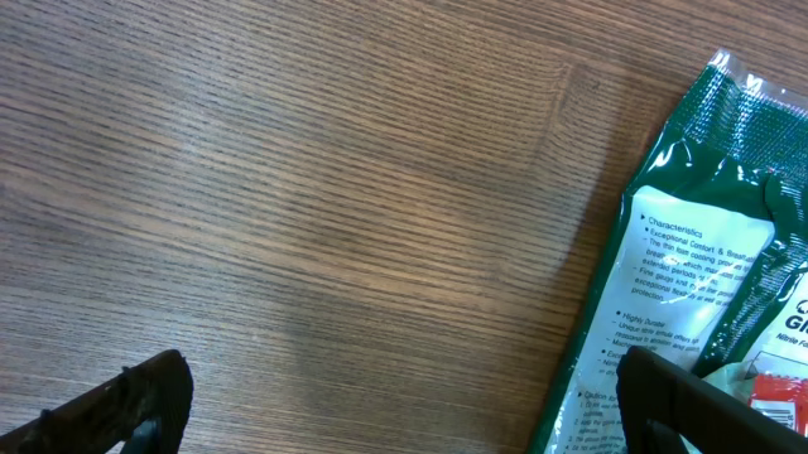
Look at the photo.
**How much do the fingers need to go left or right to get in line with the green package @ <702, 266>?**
right 10.6 cm

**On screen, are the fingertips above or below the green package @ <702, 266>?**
below

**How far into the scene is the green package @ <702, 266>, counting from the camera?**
14.3 cm

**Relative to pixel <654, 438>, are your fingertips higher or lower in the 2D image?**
higher

